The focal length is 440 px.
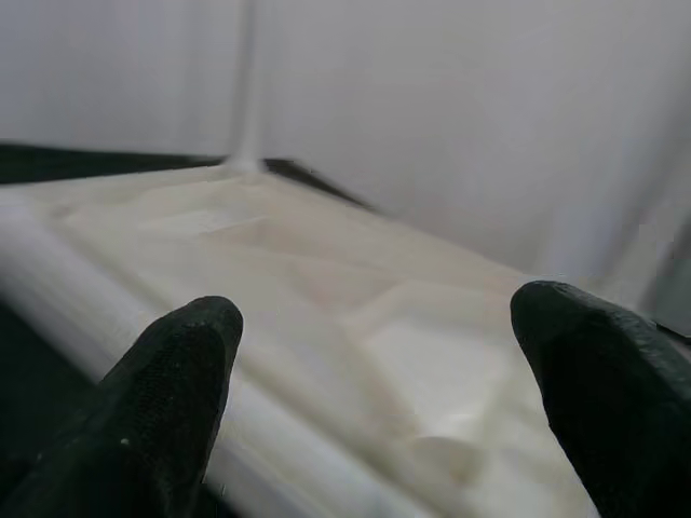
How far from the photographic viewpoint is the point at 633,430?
63 millimetres

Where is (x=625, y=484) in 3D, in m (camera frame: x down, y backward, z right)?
(0.033, -0.065, 0.041)

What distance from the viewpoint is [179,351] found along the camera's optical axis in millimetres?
70

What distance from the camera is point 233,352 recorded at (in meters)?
0.098

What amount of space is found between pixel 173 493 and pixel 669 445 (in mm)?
72

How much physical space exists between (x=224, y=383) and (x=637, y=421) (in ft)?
0.235

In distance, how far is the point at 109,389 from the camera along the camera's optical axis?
0.206 feet

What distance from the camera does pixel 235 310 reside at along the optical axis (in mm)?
103

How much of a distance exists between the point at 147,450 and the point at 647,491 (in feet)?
0.231

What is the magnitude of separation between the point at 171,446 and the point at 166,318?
2.5 cm

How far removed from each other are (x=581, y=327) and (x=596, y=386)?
0.033 ft

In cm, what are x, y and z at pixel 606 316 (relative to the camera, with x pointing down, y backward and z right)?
(0.9, -7.2, 4.2)

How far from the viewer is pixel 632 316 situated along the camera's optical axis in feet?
0.236

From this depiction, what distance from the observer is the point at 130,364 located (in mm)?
68

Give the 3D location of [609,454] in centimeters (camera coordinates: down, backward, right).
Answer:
(3.0, -6.8, 4.0)

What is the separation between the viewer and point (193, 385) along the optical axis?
7.3cm

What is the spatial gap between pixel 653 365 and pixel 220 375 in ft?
0.238

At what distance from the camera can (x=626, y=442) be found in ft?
0.210
